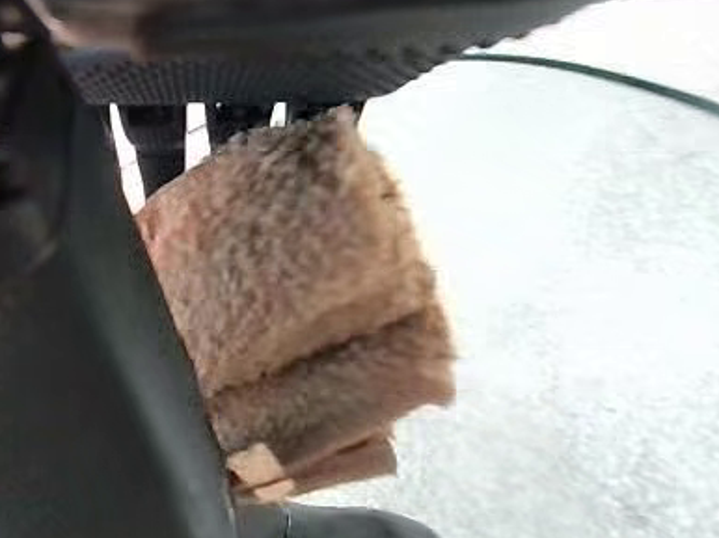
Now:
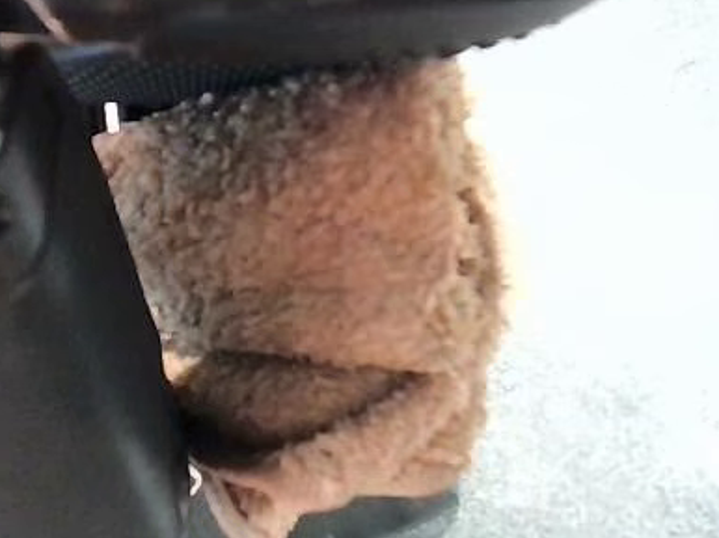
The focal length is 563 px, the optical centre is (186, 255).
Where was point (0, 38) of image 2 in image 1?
on the gripper
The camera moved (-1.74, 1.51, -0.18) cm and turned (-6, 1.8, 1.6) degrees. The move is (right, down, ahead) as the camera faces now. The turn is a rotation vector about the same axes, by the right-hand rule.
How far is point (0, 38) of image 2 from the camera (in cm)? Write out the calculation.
Same point in image 1: it moves with the camera, so can't triangulate
Depth: about 5.9 cm
